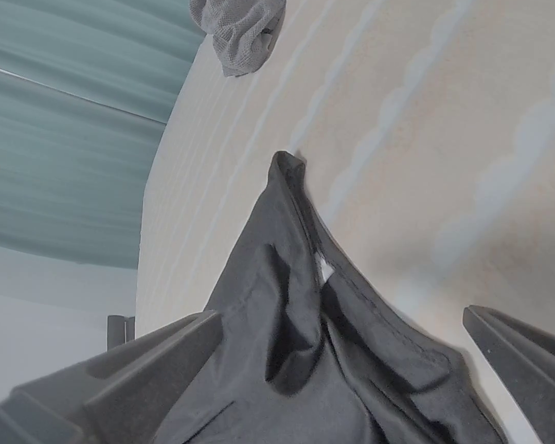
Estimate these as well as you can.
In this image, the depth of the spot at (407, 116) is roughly 12.2 cm.
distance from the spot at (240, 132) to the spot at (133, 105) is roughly 149.4 cm
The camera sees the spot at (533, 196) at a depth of 6.9 cm.
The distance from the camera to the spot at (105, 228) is 206.6 cm.
